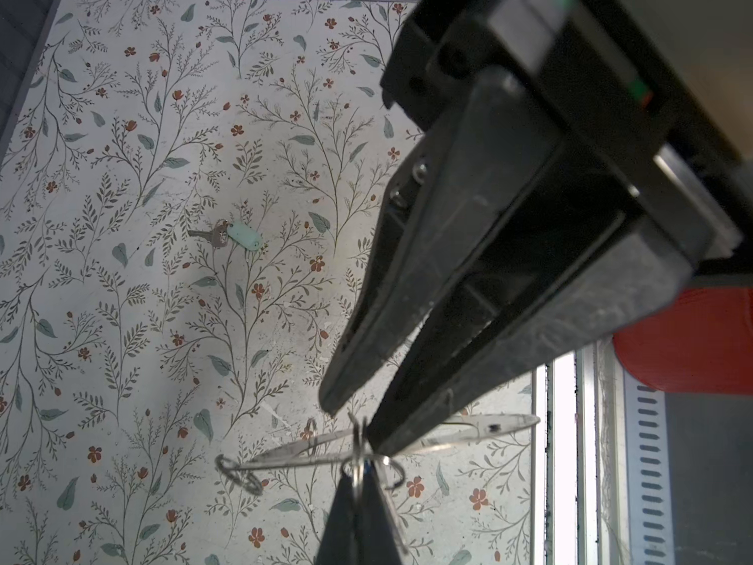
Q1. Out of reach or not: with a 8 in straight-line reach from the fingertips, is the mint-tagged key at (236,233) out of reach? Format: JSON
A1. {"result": true}

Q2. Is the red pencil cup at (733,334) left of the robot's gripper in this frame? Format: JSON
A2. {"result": false}

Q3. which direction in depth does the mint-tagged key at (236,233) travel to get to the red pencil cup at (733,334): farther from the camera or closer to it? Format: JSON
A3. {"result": "closer"}

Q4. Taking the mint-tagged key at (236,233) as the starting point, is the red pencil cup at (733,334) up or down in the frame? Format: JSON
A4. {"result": "down"}

